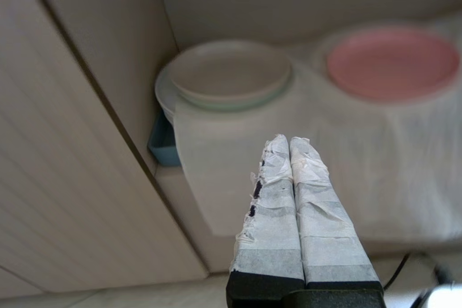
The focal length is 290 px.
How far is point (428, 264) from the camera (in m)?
0.705
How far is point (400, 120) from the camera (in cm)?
42.2
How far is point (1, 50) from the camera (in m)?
0.276
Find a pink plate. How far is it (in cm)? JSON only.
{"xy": [394, 63], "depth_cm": 48.7}
